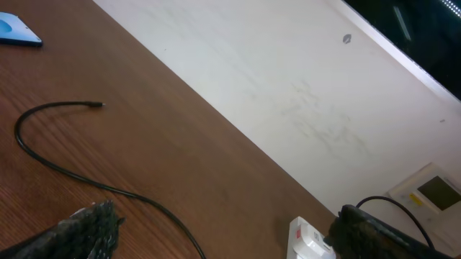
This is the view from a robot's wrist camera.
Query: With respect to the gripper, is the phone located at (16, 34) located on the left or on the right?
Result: Left.
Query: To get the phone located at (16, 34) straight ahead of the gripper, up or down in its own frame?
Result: Up.
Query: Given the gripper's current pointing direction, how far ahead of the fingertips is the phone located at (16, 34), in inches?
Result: 12.0 inches.
